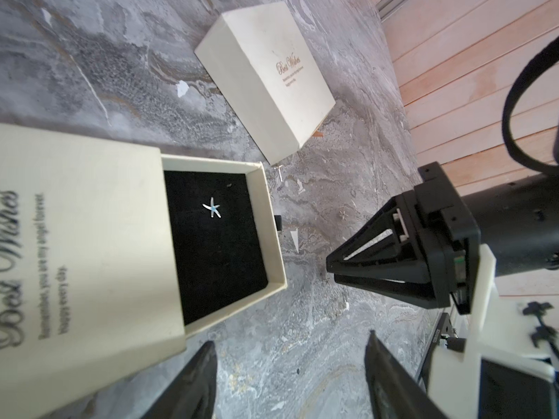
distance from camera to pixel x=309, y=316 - 19.1 cm
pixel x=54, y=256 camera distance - 7.3 cm
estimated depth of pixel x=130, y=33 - 14.2 cm
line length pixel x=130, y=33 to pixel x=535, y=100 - 75.1 cm
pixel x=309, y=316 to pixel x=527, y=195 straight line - 16.7 cm
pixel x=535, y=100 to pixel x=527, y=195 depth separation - 35.5 cm
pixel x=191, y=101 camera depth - 16.0 cm
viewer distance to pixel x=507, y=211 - 14.0 cm
